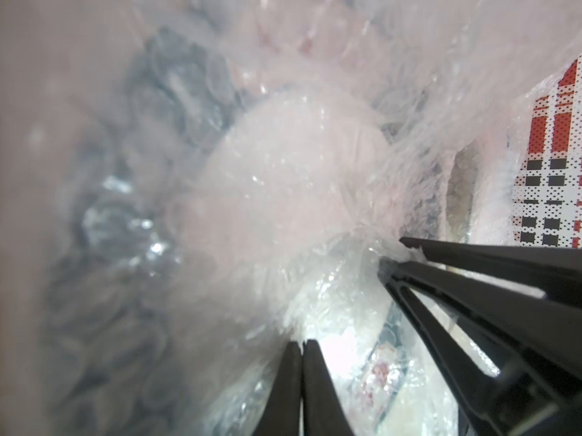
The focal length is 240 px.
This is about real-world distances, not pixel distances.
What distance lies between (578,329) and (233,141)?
0.391ft

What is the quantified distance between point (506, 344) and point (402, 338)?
0.086 m

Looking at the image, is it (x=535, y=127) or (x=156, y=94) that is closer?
(x=156, y=94)

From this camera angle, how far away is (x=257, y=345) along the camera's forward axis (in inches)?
3.56

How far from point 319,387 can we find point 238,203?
0.057 meters

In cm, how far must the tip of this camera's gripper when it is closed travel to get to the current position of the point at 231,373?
2.6

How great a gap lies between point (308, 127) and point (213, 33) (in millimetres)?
40

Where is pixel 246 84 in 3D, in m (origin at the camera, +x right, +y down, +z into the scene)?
(-0.014, -0.039, 0.077)

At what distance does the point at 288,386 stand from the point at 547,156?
68.4 centimetres

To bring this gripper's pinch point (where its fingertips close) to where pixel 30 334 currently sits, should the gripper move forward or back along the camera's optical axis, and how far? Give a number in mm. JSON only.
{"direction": "back", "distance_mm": 41}

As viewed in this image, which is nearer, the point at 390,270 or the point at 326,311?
the point at 326,311

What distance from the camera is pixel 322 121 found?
0.096 m

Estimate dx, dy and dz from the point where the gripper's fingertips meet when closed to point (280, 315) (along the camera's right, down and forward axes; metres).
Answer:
(-0.007, -0.014, 0.001)

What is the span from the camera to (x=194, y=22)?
0.065m

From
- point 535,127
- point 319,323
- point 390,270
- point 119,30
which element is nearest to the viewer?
point 119,30

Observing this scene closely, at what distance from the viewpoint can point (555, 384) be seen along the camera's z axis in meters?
0.070

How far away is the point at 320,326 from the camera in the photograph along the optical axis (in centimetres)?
11.1

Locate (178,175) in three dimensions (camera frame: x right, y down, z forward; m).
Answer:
(-0.031, -0.011, 0.069)

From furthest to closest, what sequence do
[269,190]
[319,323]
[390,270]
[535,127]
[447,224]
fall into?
[535,127] → [447,224] → [390,270] → [319,323] → [269,190]

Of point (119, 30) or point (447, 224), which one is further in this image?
point (447, 224)

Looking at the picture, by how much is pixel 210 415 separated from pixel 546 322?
0.112 m

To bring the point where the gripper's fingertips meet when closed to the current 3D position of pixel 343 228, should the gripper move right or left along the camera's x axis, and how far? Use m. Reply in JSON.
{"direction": "right", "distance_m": 0.021}

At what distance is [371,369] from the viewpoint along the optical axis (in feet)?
0.462

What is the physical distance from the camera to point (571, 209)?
0.473 metres

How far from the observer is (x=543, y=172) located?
486 mm

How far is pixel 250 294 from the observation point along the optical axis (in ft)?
0.287

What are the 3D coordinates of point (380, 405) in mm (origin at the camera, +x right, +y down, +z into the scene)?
(54, 106, 147)
